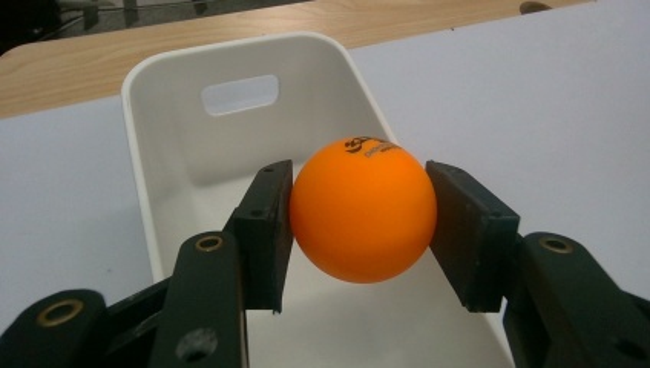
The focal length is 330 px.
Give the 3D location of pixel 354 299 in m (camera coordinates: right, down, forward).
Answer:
(0.018, 0.069, 0.199)

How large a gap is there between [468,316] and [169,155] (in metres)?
0.16

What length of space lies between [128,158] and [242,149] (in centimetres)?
9.2

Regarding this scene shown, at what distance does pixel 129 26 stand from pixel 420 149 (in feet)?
4.99

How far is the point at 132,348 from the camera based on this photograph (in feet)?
0.20

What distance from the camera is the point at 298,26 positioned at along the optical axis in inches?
13.58

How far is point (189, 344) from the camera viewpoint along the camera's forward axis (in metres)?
0.05

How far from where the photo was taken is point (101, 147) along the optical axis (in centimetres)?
23.7

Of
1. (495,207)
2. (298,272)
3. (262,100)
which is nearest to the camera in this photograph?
(495,207)

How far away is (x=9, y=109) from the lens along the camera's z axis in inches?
10.42

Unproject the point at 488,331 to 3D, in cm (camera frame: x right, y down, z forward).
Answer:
(5.3, 4.8, 10.7)

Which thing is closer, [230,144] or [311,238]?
[311,238]

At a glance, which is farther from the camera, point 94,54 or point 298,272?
point 94,54

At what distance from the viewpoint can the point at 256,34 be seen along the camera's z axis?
13.12 inches

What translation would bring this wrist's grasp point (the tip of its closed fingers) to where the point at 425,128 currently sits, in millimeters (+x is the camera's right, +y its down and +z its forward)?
(72, -48, 159)

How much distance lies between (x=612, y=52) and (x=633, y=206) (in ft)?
0.61

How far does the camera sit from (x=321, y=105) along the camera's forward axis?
7.60 inches

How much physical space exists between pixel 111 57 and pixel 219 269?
1.056 ft

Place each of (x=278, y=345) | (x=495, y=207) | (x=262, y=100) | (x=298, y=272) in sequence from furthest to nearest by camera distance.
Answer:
(x=262, y=100)
(x=298, y=272)
(x=278, y=345)
(x=495, y=207)

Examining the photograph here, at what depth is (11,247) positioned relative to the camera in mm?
201

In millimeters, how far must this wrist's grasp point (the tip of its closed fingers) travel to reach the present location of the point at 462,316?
60

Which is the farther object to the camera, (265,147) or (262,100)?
(262,100)

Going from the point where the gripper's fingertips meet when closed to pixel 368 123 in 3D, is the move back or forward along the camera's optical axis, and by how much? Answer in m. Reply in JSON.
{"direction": "forward", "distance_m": 0.036}

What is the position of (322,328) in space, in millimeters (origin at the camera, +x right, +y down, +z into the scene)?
(-1, 83, 191)

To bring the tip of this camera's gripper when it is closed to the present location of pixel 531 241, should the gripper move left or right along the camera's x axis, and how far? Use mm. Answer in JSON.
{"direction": "right", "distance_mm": 34}

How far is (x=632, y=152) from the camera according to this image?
278 millimetres

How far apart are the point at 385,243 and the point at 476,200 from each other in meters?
0.02
